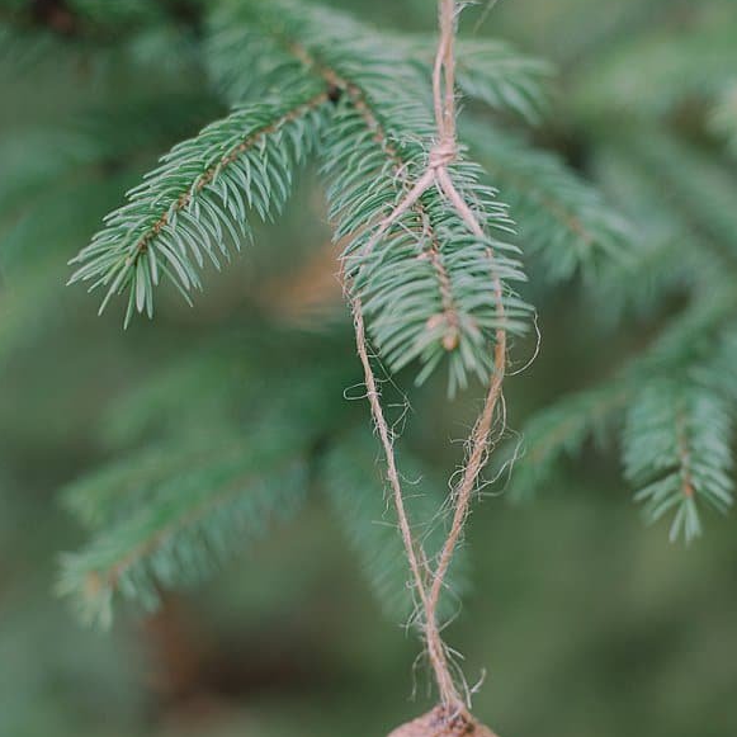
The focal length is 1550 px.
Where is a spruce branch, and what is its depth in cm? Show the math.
Pixel: (201, 201)
Endpoints: (93, 289), (329, 90)
Apparent size = √((329 - 93)² + (289 - 90)²) = 309 px
Physical size ≈ 4.0 cm
Distance from the camera = focal length × physical size / apparent size = 1550 × 4.0 / 309 = 20.1 cm
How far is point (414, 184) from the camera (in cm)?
19.8
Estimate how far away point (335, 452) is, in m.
0.265
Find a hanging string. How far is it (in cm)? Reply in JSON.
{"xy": [495, 381], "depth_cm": 19.4}
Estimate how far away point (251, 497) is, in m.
0.253
